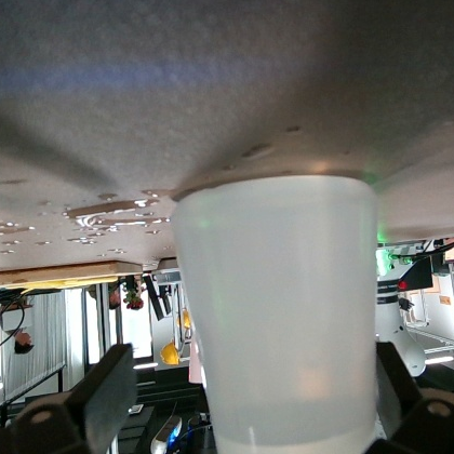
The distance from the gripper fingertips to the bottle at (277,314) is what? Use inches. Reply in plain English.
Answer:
From the end effector fingertips to the bottle at (277,314) it is 2.4 inches.
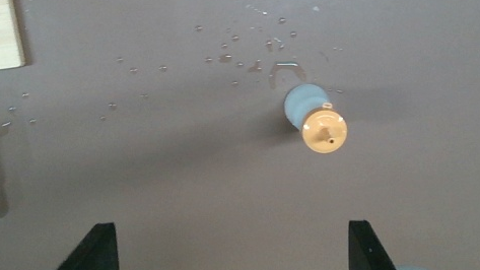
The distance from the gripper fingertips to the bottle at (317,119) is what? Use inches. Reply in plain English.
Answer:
From the end effector fingertips to the bottle at (317,119) it is 12.2 inches.
